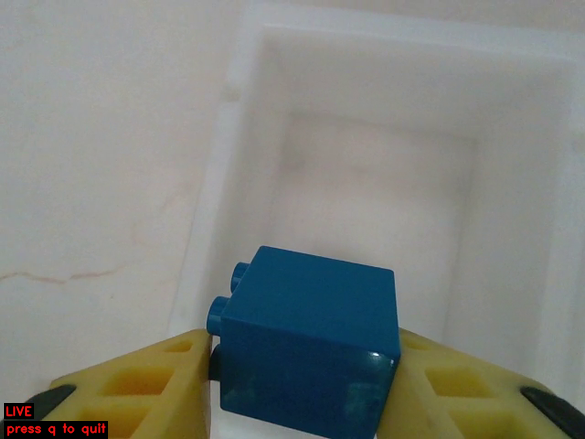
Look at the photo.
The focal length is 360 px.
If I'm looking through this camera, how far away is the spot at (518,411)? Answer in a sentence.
It's 5.8 cm away.

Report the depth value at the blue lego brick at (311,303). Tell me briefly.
Around 8.5 cm.

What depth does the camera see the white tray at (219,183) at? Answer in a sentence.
It's about 12.2 cm away.

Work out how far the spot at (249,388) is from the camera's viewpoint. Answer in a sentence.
It's roughly 8.2 cm from the lens.

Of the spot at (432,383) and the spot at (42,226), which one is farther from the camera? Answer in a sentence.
The spot at (42,226) is the more distant one.

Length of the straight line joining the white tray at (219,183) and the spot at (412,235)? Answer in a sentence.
My estimate is 10.8 cm.

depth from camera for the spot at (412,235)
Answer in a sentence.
Its depth is about 18.4 cm.

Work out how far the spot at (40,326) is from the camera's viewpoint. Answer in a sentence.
It's 20.7 cm away.

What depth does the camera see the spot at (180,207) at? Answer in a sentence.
The camera is 20.3 cm from the spot at (180,207).

